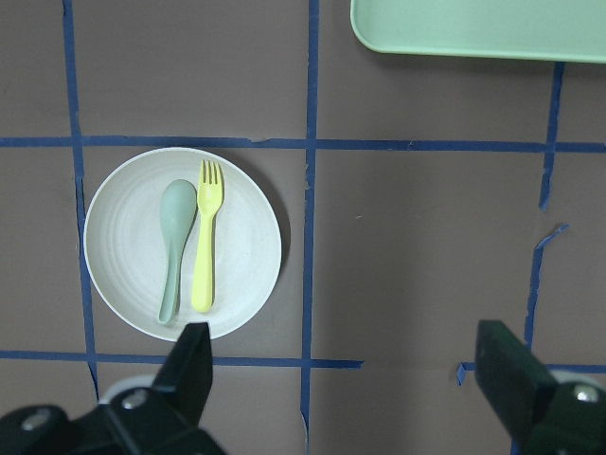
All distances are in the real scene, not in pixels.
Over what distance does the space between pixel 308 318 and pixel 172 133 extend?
24.0 cm

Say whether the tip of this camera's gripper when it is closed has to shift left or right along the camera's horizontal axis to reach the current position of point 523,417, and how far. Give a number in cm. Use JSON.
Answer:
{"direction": "right", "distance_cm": 4.2}

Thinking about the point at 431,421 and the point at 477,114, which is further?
the point at 431,421

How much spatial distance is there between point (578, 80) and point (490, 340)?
403 millimetres

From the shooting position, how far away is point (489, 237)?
18.08 inches

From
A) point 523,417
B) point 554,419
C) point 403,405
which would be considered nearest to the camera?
point 554,419

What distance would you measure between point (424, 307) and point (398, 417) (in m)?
0.132

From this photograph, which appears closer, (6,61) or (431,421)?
(6,61)

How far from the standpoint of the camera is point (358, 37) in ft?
1.354

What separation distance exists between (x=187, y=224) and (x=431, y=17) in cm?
31.3

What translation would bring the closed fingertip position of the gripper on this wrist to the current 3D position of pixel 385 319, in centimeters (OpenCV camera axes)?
(6.9, 6.3, 31.8)

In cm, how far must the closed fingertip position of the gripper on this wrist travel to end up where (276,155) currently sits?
31.4

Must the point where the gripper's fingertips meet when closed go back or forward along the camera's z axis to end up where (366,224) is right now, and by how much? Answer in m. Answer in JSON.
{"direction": "forward", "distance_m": 0.300}

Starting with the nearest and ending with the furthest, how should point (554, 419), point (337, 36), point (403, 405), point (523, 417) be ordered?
point (554, 419) < point (523, 417) < point (337, 36) < point (403, 405)

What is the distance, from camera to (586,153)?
442mm

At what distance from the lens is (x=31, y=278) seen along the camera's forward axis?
477mm

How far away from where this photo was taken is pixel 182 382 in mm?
114

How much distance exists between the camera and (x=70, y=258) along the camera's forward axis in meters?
0.473

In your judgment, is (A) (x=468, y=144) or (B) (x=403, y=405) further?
(B) (x=403, y=405)

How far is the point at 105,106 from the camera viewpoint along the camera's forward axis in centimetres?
44.3

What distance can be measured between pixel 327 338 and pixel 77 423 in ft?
1.298

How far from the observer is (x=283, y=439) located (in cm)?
50.4

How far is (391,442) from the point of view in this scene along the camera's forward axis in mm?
502

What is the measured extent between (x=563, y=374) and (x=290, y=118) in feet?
1.327

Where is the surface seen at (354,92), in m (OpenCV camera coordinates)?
(0.043, -0.131, 0.436)

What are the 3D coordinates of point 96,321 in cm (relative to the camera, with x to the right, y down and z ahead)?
(-23.6, 10.5, 48.6)

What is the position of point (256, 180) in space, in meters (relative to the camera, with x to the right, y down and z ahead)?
(-0.056, -0.046, 0.455)
